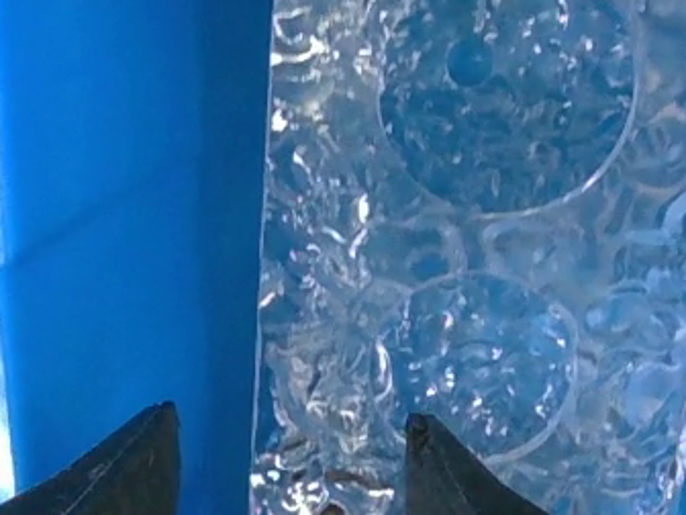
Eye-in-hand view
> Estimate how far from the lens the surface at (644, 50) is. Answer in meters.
I'd estimate 0.142m.
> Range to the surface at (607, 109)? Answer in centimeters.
14.3cm or so.
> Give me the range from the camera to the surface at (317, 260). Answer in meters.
The surface at (317, 260) sits about 0.149m away.
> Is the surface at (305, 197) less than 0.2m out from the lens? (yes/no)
Yes
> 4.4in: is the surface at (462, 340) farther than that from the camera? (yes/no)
Yes
